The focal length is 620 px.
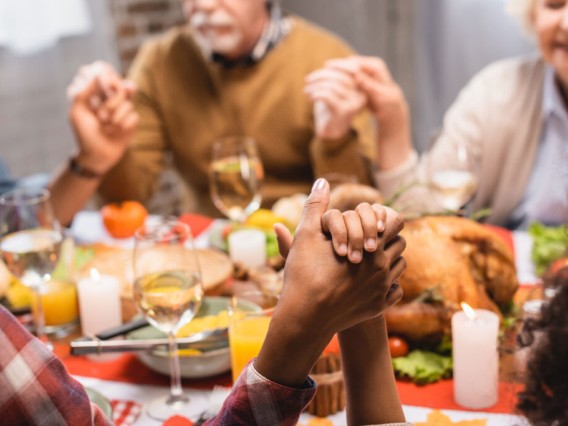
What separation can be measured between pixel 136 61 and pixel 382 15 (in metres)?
1.71

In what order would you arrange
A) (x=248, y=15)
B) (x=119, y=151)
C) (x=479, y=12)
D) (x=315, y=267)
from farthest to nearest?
(x=479, y=12) → (x=248, y=15) → (x=119, y=151) → (x=315, y=267)

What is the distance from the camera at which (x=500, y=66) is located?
2059 mm

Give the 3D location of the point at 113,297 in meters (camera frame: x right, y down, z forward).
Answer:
(-0.30, 0.15, 1.11)

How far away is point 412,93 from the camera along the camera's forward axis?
370 cm

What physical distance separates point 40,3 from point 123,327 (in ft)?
6.90

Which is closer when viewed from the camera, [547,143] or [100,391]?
[100,391]

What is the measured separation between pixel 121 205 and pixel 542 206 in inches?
48.3

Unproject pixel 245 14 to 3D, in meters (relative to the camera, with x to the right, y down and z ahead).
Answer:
(-0.13, -0.67, 2.11)

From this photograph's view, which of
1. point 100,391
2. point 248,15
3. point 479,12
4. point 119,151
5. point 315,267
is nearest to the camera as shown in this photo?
point 315,267

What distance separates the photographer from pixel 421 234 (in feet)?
3.39

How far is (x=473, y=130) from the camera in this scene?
199cm

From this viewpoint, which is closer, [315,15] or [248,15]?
[248,15]

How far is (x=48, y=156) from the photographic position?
293cm

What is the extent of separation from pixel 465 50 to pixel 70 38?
1999 mm

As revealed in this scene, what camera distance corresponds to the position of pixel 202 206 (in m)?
2.40

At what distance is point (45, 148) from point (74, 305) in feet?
6.44

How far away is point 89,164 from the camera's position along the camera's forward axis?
1.72m

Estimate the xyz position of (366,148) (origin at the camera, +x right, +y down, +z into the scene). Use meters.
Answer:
(0.28, -0.22, 2.11)

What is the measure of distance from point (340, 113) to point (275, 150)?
1.99ft

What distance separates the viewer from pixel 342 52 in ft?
7.58

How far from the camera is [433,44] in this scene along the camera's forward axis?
3457 millimetres

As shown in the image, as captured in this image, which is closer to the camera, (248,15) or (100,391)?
(100,391)
